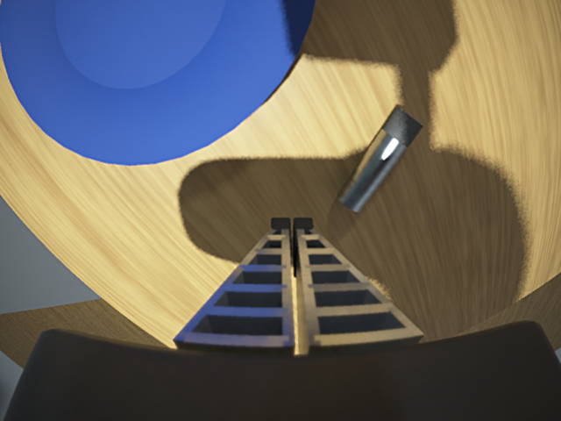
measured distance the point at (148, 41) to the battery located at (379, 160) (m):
0.108
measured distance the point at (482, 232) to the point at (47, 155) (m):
0.273
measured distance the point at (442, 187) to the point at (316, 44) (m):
0.099
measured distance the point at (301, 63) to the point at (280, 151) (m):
0.040
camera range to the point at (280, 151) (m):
0.126
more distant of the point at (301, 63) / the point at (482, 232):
point at (482, 232)
